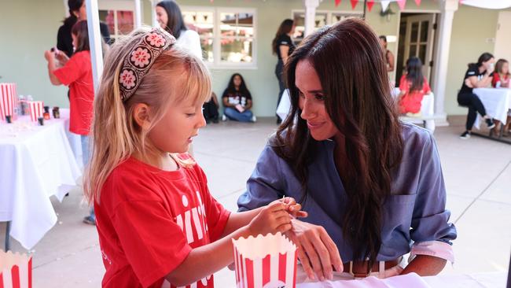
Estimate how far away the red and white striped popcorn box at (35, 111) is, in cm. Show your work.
Endpoints: (35, 100), (35, 122)
Physical size ≈ 18.9 cm
Size in pixels = 122 − 100 = 22 px
Focal length ≈ 400 px
Depth = focal length × physical size / size in pixels = 400 × 18.9 / 22 = 343.6 cm
